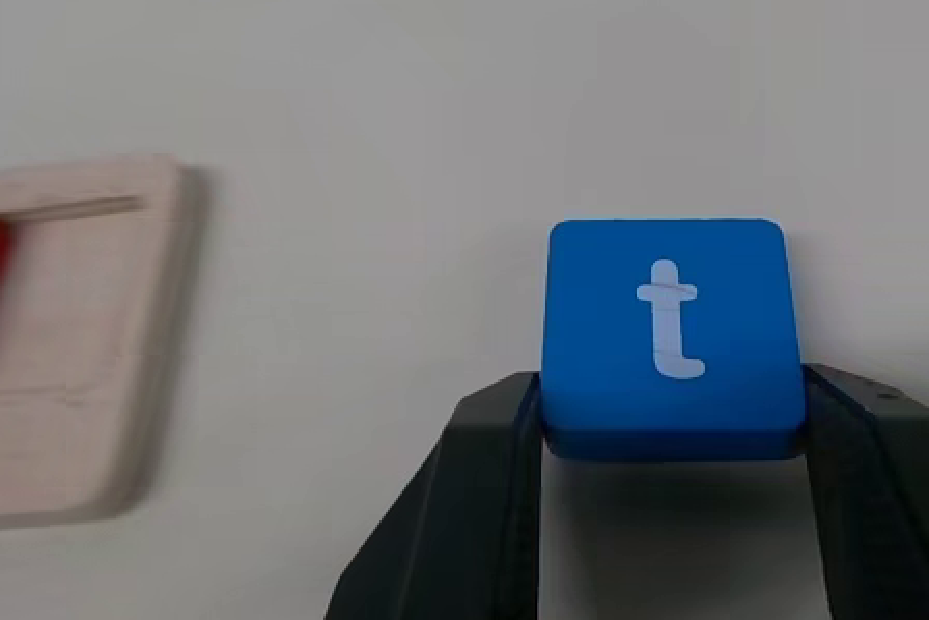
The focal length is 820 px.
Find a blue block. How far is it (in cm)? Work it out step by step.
Position in the image: (668, 343)
Opposite edges: (544, 340), (797, 340)
Size in the image = 797 - 544 = 253 px
True size ~ 3.0 cm
Depth = focal length * true size / size in the image = 820 * 3.0 / 253 = 9.7 cm
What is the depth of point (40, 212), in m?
0.141
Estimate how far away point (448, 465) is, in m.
0.073
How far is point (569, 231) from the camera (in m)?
0.107
